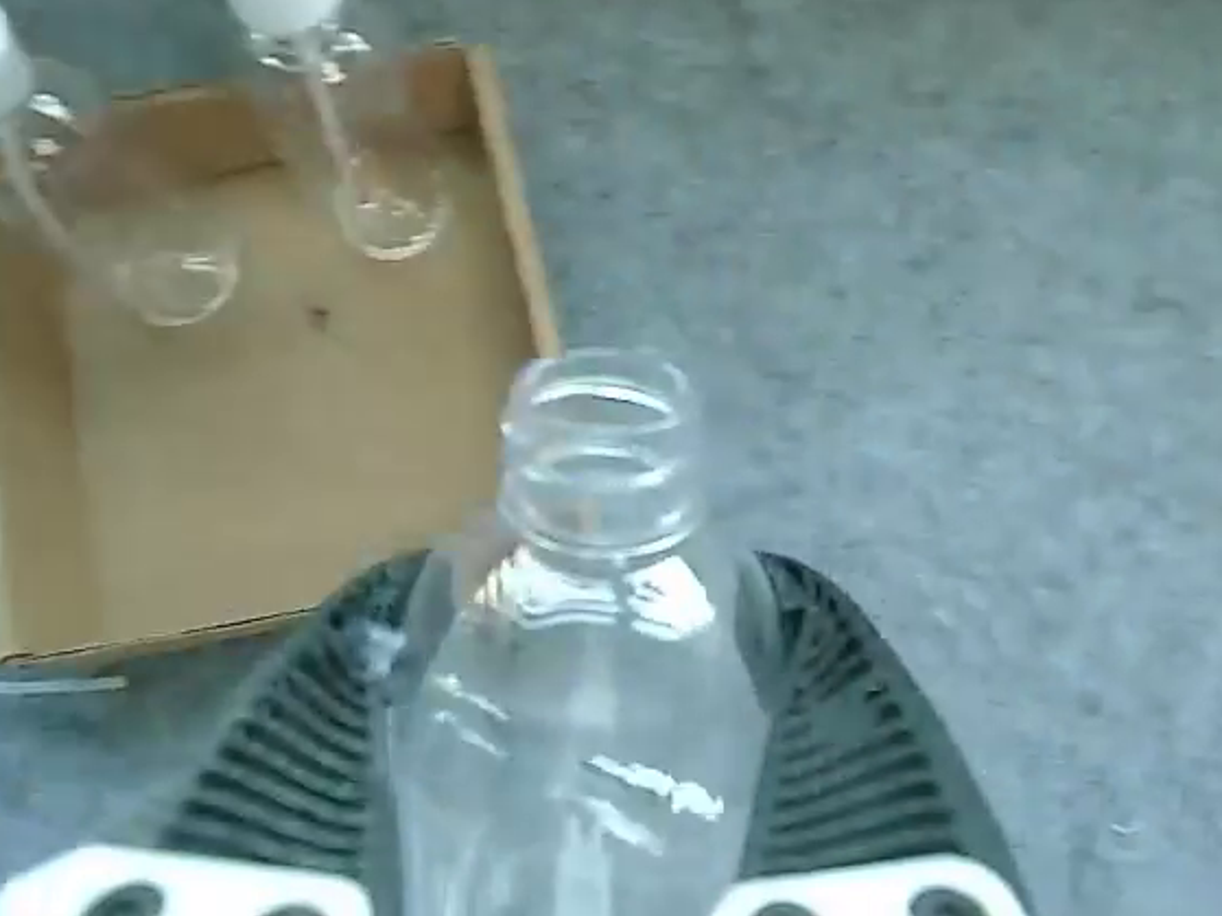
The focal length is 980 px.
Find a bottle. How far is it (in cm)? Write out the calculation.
Position in the image: (331, 92)
Endpoints: (252, 80), (390, 28)
Apparent size = sqrt((390 - 252)^2 + (80 - 28)^2) = 147 px
True size ≈ 3.6 cm
Depth = focal length * true size / apparent size = 980 * 3.6 / 147 = 24.0 cm
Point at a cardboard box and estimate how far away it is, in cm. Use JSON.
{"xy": [186, 482], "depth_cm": 29.6}
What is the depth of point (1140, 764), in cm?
27.8
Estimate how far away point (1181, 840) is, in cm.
27.2
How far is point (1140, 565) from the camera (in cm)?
29.4
